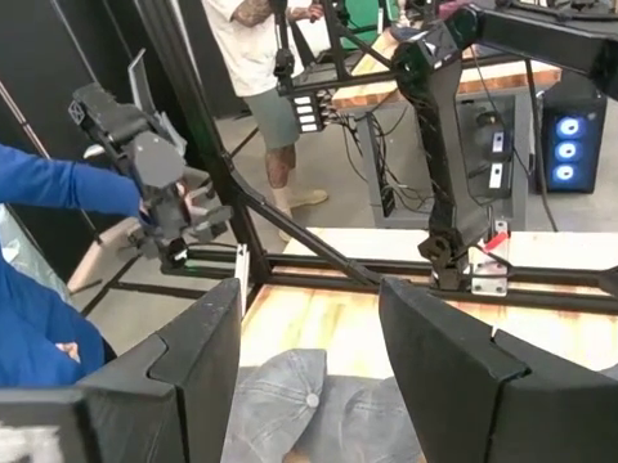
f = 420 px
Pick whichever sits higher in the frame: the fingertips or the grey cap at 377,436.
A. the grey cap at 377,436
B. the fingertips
B
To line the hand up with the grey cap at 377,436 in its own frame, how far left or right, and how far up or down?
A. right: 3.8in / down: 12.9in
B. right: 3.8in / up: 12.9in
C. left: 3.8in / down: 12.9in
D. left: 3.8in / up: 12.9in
A
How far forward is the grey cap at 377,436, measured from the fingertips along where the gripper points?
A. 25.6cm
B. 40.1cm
A
